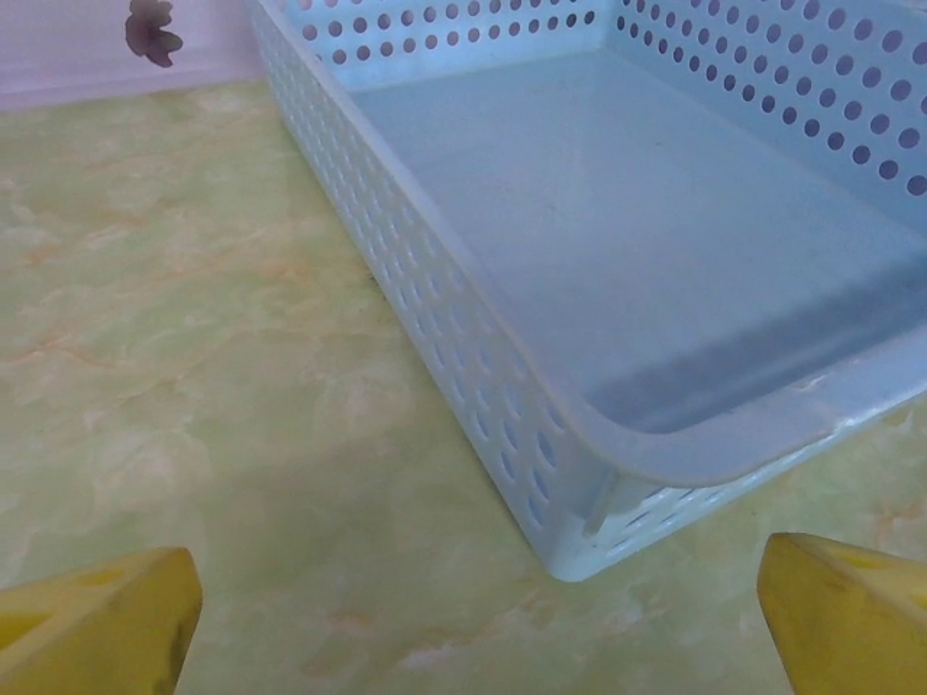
Input: Should you shift left or right to be lined up with the basket seen at <635, 220>?
Output: To grasp the basket seen at <635, 220>, the jaws have to slide right.
Input: What is the projected distance from the fingertips to the basket seen at <635, 220> along the approach direction? I need it in inches.
Output: The basket seen at <635, 220> lies ahead of the gripper tips, along the gripper axis, by 7.6 inches.
Input: Operator here: in the gripper camera, should I jog up or down to aim at the basket seen at <635, 220>?
Output: Going by the hand-eye camera, the hand must shift toward the basket seen at <635, 220> up.
